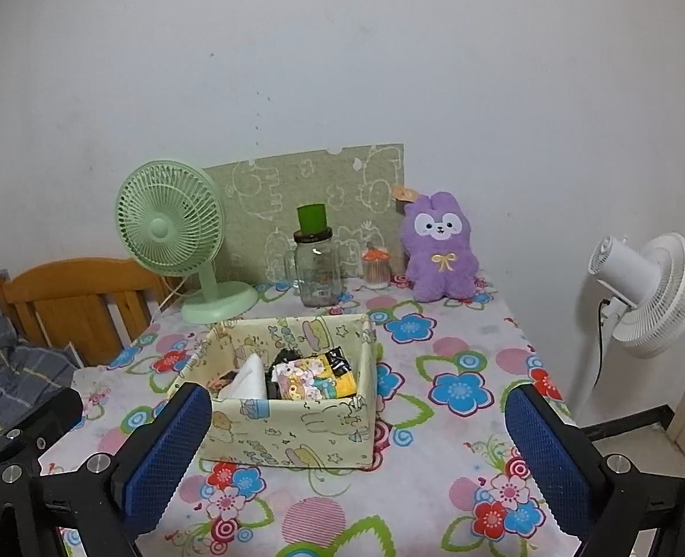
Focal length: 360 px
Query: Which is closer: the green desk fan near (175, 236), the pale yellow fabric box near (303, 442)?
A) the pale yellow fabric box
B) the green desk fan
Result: A
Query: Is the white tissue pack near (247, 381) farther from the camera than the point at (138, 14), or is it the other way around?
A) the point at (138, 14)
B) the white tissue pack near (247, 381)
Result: A
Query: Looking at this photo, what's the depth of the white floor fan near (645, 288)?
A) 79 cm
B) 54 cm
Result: B
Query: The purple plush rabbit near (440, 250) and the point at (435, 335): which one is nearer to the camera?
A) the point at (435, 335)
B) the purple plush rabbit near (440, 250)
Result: A
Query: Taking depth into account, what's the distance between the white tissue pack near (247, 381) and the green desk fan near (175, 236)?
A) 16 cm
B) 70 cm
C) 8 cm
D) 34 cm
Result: D
